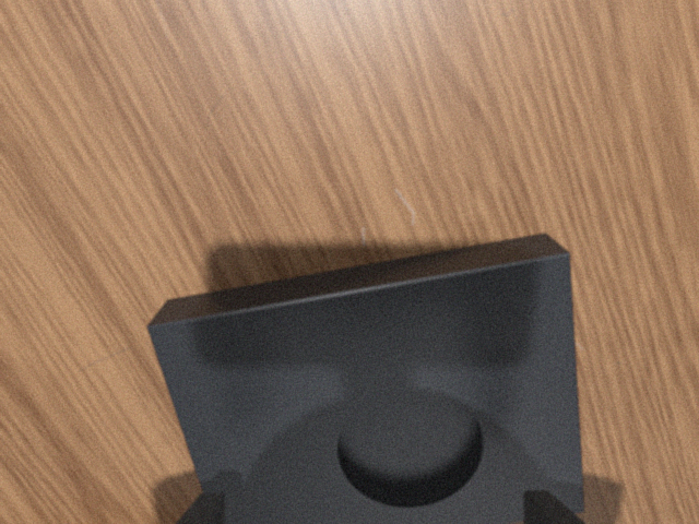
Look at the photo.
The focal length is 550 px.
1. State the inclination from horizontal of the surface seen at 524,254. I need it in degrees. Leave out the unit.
89
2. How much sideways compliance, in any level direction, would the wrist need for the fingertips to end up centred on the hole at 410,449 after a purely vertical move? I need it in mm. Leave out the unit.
11
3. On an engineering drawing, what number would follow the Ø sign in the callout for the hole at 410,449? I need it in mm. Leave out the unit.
40
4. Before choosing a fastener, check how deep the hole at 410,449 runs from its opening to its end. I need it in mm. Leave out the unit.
7
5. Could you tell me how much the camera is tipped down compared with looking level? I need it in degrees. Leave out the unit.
71
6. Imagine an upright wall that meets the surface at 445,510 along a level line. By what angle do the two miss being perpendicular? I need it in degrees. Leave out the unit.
0
